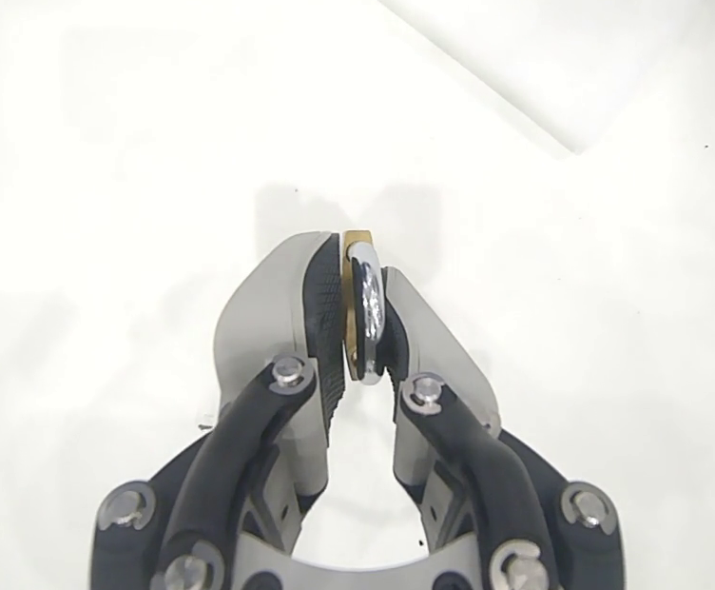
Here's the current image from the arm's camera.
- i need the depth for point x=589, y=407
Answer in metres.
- Approximately 0.186 m.
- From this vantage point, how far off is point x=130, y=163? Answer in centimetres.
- Looks like 16.1 cm.
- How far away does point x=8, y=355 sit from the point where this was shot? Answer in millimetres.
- Depth: 168 mm.
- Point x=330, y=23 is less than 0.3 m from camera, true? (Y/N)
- Y
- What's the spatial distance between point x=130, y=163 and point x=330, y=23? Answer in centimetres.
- roughly 8.7 cm
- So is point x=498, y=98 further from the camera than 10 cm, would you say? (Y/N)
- Y
